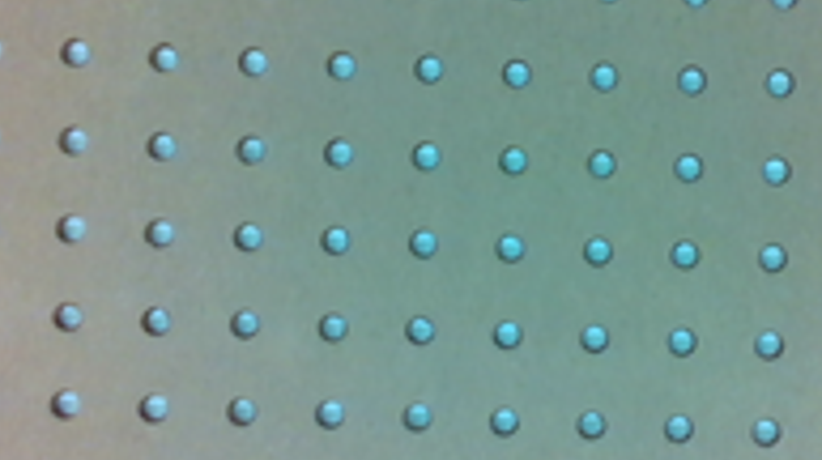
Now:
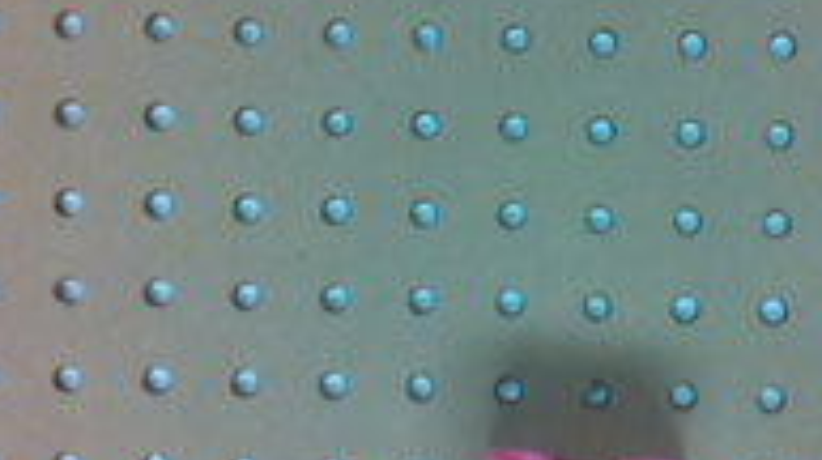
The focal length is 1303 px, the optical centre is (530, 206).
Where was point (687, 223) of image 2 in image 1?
out of view
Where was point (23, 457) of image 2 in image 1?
out of view
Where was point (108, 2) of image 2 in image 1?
out of view
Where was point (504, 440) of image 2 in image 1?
out of view
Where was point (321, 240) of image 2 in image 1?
out of view
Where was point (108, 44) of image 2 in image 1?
out of view
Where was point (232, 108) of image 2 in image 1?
out of view
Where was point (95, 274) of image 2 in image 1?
out of view
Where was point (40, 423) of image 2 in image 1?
out of view
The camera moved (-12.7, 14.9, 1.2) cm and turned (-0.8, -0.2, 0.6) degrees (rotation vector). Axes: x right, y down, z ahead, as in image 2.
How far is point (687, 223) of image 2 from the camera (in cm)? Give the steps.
Match in image 1: out of view, so can't triangulate
Depth ≈ 37.0 cm
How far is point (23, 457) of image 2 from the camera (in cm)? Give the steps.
Match in image 1: out of view, so can't triangulate
Depth ≈ 37.1 cm
